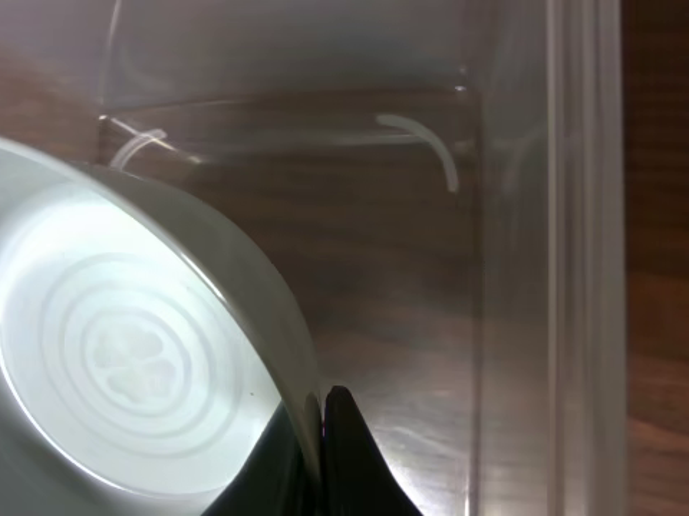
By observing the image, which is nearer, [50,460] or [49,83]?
[50,460]

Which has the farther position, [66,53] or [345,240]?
[66,53]

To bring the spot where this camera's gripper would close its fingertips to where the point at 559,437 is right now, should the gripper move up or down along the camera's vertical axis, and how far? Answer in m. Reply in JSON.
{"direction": "down", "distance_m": 0.021}

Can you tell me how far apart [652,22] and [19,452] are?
0.225m

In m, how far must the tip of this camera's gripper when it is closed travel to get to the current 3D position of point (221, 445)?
0.036

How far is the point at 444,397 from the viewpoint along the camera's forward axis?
15.6 centimetres

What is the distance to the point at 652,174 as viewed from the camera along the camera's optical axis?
14.7cm

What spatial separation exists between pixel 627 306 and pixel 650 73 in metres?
0.072

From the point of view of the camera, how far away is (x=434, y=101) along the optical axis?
0.163 metres

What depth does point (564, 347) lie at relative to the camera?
148 millimetres

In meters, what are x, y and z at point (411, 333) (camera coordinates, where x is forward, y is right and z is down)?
(0.159, 0.022, 0.025)

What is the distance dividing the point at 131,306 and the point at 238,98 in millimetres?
103

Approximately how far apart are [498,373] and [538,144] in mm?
75

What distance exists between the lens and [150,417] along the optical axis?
0.389 ft

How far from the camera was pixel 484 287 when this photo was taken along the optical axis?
0.156 m

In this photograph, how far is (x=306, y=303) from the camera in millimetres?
168

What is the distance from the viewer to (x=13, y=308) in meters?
0.114

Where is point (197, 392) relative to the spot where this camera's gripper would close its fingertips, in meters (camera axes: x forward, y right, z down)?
(0.020, -0.030, -0.001)

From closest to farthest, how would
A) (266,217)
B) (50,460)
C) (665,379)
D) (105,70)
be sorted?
(50,460) → (665,379) → (266,217) → (105,70)

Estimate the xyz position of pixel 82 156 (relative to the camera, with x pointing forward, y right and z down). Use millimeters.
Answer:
(196, -115, -45)

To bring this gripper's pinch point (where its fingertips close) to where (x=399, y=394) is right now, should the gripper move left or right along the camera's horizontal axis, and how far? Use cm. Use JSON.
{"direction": "right", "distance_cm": 2.5}

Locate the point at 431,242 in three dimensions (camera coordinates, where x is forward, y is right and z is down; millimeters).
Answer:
(160, 29, -5)

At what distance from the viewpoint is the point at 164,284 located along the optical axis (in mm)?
107

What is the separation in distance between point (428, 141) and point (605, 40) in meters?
0.061

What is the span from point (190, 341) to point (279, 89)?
10.8 cm

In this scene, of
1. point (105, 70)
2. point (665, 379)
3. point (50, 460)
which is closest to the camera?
point (50, 460)

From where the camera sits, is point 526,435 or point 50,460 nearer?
point 50,460
